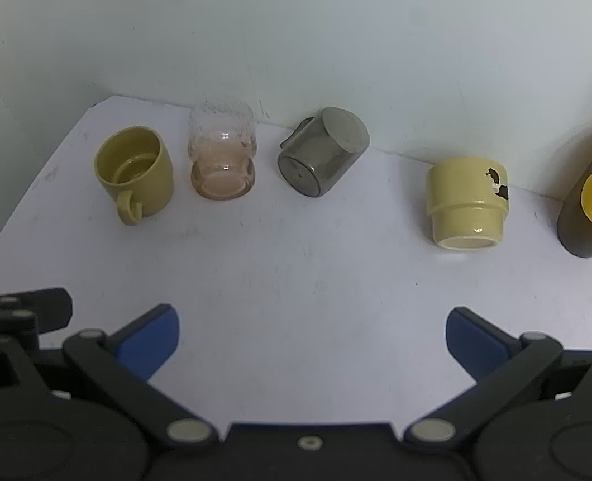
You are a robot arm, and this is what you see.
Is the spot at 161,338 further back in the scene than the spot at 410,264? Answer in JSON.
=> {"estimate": false}
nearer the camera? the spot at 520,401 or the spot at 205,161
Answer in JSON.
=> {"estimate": "spot at 520,401"}
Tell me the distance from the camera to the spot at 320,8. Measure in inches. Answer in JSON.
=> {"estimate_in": 14.0}
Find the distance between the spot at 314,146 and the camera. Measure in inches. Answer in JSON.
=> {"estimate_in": 16.3}
